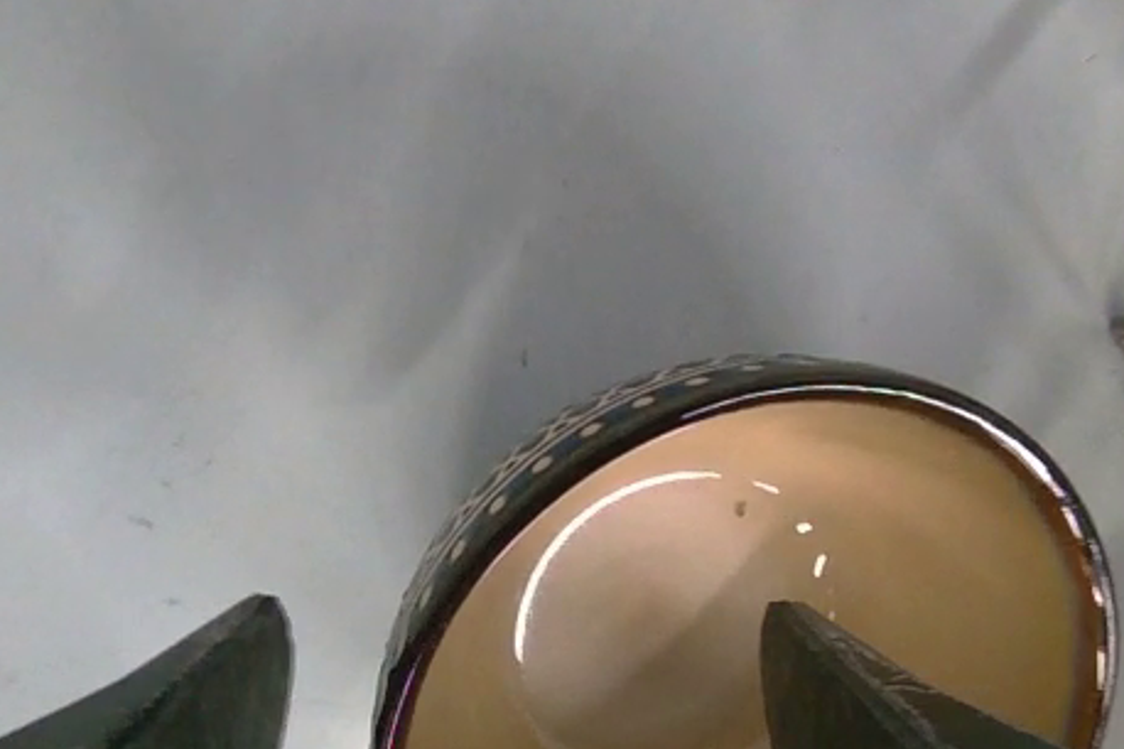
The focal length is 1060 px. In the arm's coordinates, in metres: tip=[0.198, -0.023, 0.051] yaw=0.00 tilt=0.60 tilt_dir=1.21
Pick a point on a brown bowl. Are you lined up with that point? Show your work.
Brown bowl: pixel (757, 480)
Where the gripper would land if lowered straight down: (458, 523)
Gap right in the picture ≈ 0.052 m
Gap up in the picture ≈ 0.007 m
Picture right, in the arm's axes = (cos(yaw), sin(yaw)) = (cos(0.00), sin(0.00)) = (1.000, 0.000)
Picture up, in the arm's axes = (-sin(yaw), cos(yaw)) = (0.000, 1.000)
Move = gap right × picture right + gap up × picture up = 0.052 × (1.000, 0.000) + 0.007 × (0.000, 1.000) = (0.052, 0.007) m
Goal = tip + move = (0.198, -0.023) + (0.052, 0.007) = (0.250, -0.016) m
Distance to move = √(0.052² + 0.007²) = 0.052 m
Lined up (within 0.02 m)? 0.052 ≥ 0.02, so no
